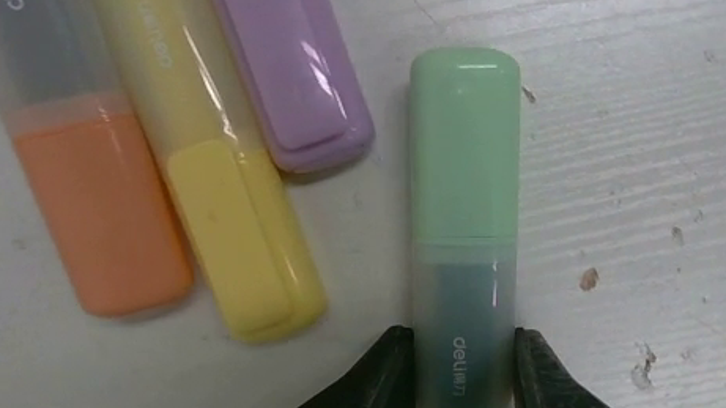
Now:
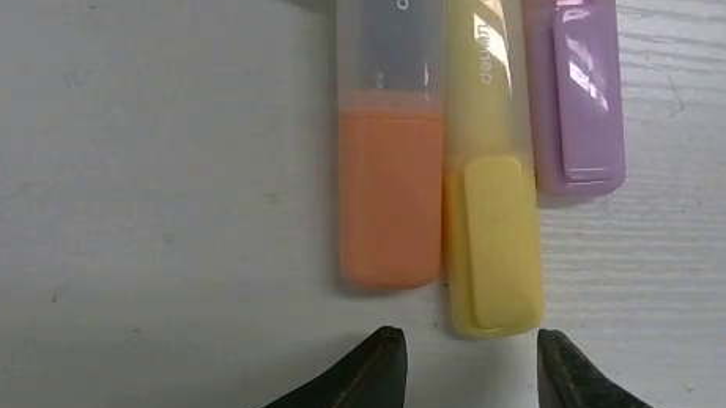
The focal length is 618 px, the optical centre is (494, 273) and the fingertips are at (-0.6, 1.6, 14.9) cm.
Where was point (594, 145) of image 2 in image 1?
[304, 106]
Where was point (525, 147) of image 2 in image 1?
[243, 121]
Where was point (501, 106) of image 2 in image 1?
[193, 86]
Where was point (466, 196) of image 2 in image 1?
[178, 195]
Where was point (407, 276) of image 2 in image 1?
[147, 296]
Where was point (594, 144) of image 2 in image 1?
[304, 105]
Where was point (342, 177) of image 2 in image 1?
[44, 207]
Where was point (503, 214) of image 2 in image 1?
[215, 209]
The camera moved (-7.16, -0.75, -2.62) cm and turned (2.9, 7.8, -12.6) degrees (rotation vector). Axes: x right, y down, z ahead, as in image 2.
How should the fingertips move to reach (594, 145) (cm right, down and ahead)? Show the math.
In image 1: (304, 106)
Lens distortion: small
Without the rotation = (304, 106) rotated by (-2.9, -7.8, 12.6) degrees = (252, 84)
Disparity in x = 252 - 594 = -342 px
Pixels from centre = 252 - 494 = -242 px
Depth = (focal length · move right - pixels from centre · move ahead) / disparity = (618 · (-7.16) - (-242) · (-2.62)) / (-342) = (-4424.88 - 634.04) / (-342) = -5058.92 / (-342) = 14.8 cm
Right of the camera = (x - centre x) · depth / focal length = (594 - 494) · 14.8 / 618 = 2.4 cm
Down from the camera = (y - centre y) · depth / focal length = (145 - 273) · 14.8 / 618 = -3.1 cm
From the fingertips = (right, down, depth) - fingertips = (2.4, -3.1, 14.8) - (-0.6, 1.6, 14.9) = (3.0, -4.7, -0.1) cm
Is that point where the fingertips would close? no
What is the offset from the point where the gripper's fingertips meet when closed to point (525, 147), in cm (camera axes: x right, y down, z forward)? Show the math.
In image 1: (243, 121)
Lens distortion: small
Without the rotation = (243, 121) rotated by (-2.9, -7.8, 12.6) degrees = (183, 82)
Disparity in x = 183 - 525 = -342 px
Pixels from centre = 183 - 494 = -311 px
Depth = (focal length · move right - pixels from centre · move ahead) / disparity = (618 · (-7.16) - (-311) · (-2.62)) / (-342) = (-4424.88 - 814.82) / (-342) = -5239.7 / (-342) = 15.3 cm
Right of the camera = (x - centre x) · depth / focal length = (525 - 494) · 15.3 / 618 = 0.8 cm
Down from the camera = (y - centre y) · depth / focal length = (147 - 273) · 15.3 / 618 = -3.1 cm
From the fingertips = (right, down, depth) - fingertips = (0.8, -3.1, 15.3) - (-0.6, 1.6, 14.9) = (1.4, -4.7, 0.4) cm
Is that point where the fingertips would close? no
